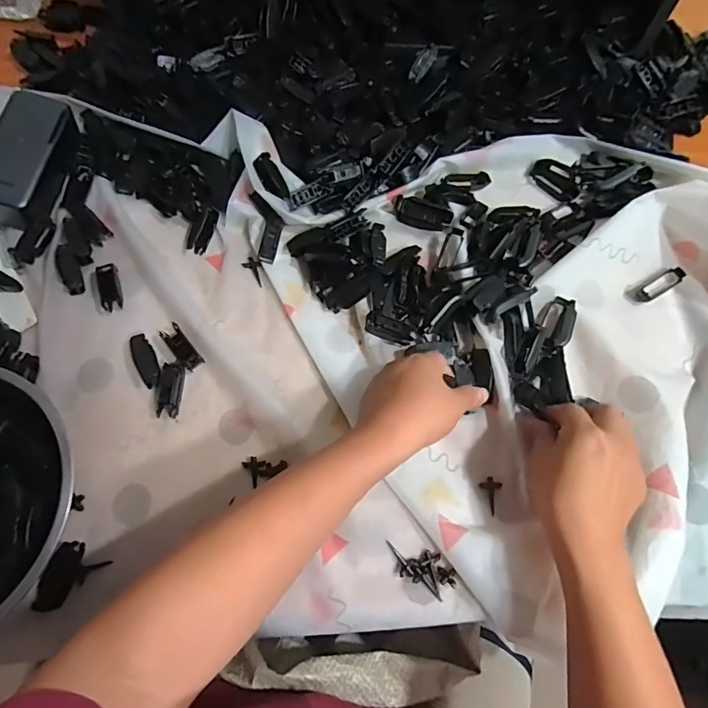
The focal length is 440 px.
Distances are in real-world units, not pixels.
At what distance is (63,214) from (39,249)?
0.042 m

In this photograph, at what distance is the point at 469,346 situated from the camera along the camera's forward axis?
1.374 feet

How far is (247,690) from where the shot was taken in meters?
0.351

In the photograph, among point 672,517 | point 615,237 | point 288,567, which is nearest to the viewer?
point 288,567

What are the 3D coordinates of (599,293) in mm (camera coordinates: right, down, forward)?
(245, -61, 440)

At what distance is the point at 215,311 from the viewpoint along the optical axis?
0.430 meters

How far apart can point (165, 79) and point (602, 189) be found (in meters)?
0.483

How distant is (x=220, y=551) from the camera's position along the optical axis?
0.255m

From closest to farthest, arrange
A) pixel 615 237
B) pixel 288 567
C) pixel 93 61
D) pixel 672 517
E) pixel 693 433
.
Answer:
pixel 288 567 → pixel 672 517 → pixel 693 433 → pixel 615 237 → pixel 93 61

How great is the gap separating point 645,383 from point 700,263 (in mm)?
157

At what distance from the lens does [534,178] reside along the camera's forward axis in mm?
482

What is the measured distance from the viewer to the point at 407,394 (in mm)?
329

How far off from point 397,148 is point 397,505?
1.123 ft

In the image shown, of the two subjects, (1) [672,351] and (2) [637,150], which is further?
(2) [637,150]

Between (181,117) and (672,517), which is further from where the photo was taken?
(181,117)

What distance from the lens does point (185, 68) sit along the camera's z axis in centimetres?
48.4

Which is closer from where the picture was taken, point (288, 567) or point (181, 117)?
point (288, 567)

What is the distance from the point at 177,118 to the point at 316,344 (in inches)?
11.47

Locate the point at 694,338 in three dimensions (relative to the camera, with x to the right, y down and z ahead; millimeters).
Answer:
(326, -15, 423)

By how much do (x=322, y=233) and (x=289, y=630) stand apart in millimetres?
350

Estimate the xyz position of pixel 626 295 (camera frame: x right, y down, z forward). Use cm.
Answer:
(27.4, -5.9, 44.3)

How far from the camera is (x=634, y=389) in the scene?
389 mm

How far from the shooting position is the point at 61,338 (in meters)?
0.411
